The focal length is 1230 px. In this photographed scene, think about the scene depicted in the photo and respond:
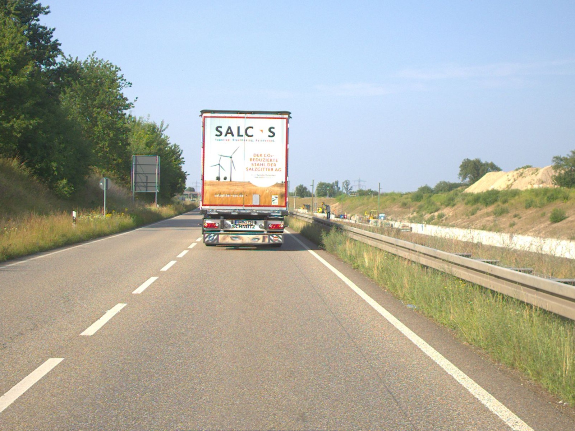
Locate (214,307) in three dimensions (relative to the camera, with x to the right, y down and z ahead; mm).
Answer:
(-1042, 1317, 17621)

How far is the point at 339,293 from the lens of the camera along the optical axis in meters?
20.3

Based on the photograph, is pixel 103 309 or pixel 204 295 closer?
pixel 103 309

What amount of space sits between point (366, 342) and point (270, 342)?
1.07 metres

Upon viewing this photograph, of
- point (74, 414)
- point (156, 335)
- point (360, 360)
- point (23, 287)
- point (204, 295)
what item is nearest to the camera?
point (74, 414)

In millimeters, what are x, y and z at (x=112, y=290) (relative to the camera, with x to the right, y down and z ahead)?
(-2896, 1237, 20308)

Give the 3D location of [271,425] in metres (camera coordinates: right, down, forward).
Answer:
(-0.11, 1.44, 8.52)

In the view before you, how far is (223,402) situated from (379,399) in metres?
1.22

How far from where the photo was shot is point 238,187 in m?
34.8

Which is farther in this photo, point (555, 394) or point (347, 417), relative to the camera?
point (555, 394)

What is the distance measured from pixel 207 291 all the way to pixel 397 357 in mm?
8499

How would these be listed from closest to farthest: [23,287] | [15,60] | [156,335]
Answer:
[156,335] → [23,287] → [15,60]

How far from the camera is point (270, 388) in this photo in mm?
10088

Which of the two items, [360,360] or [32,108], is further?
[32,108]

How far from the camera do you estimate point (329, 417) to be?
29.0ft

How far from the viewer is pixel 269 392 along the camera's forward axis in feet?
32.7

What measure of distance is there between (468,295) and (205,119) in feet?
67.8

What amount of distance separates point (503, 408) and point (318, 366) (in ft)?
8.50

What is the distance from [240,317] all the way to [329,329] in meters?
1.67

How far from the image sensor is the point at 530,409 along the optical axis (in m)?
9.19

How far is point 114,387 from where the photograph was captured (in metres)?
10.0

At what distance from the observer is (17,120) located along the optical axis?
6093 cm

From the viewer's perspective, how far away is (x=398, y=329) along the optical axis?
15.0 metres
